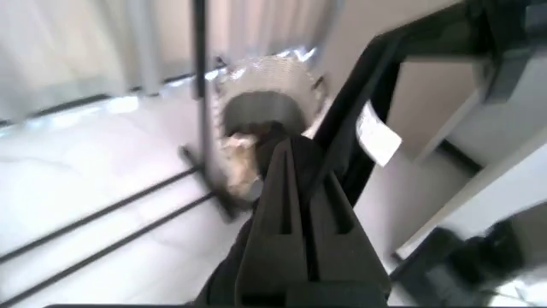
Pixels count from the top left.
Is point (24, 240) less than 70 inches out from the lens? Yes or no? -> Yes.
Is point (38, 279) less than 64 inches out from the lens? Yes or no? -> Yes.
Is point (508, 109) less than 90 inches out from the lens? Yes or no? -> Yes.
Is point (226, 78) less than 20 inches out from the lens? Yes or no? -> No.
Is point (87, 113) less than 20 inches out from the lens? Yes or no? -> No.
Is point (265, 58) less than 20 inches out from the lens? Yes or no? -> No.
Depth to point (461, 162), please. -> Approximately 56.9 inches.
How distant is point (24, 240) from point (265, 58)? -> Approximately 39.3 inches.
